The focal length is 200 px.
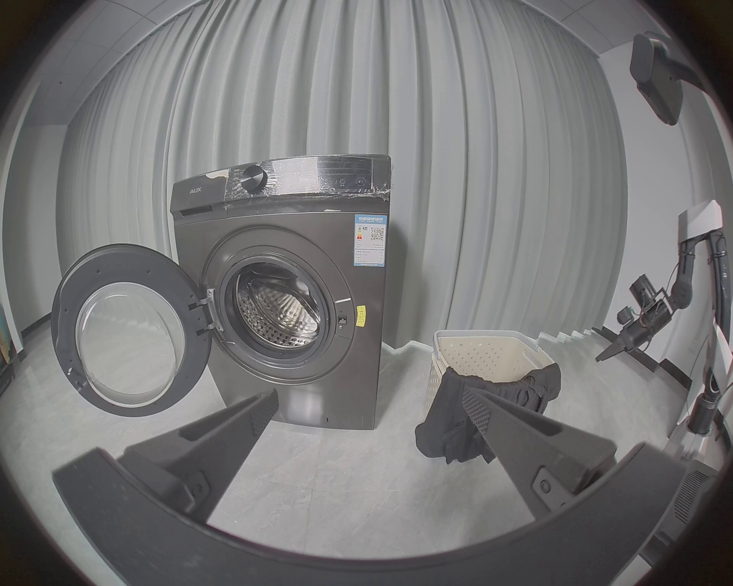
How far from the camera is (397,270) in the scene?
3.264 ft

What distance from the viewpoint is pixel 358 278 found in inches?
17.43

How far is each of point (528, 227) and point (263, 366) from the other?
1.448 meters

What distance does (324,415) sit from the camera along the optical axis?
1.967 ft

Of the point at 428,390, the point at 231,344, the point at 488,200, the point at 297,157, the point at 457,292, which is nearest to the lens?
the point at 297,157

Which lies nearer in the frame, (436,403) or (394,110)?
(436,403)

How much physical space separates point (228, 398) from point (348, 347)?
0.557 meters

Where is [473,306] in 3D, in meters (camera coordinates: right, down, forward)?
(0.609, 0.088, 1.042)

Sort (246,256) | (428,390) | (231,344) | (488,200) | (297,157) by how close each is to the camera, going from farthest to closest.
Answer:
(488,200)
(428,390)
(231,344)
(246,256)
(297,157)

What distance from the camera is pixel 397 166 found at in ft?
2.811

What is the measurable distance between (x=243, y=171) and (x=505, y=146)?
1.200 m

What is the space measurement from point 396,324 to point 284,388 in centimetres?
68.6

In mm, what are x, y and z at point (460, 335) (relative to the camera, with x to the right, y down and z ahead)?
(346, 162, 676)

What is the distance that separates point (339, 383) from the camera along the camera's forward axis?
54.7 centimetres

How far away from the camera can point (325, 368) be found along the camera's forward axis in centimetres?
53.2

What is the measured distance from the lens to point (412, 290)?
1.051 meters

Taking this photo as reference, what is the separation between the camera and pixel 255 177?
0.357 meters

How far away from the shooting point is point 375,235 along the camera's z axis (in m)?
0.411

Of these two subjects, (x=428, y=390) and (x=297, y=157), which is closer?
(x=297, y=157)

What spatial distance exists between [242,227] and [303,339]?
34.5 cm

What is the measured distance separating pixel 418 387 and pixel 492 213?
37.52 inches

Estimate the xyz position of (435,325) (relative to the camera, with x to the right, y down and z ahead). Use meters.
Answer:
(0.404, 0.200, 1.112)
